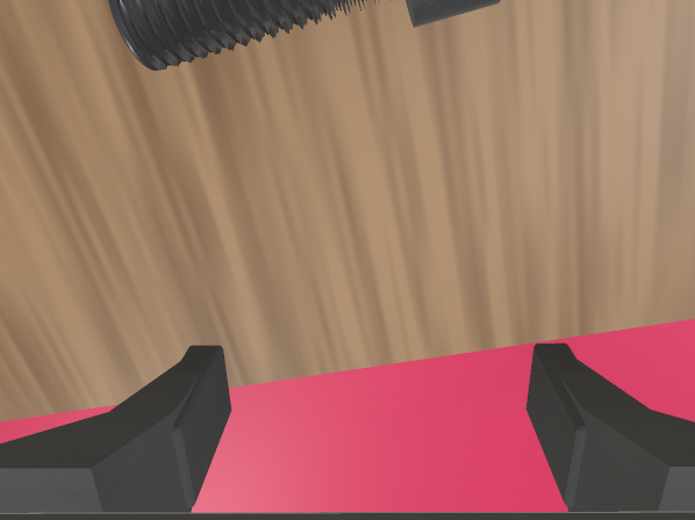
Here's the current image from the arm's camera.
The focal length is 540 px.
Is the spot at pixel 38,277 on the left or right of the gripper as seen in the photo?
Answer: Left!
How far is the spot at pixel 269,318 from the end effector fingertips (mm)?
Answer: 30 mm, roughly.
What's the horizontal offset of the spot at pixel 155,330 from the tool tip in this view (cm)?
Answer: 5.4 cm left or so.
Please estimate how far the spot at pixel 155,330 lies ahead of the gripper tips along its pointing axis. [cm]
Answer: It's 0.7 cm.
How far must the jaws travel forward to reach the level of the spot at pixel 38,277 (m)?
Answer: Close to 0.006 m.
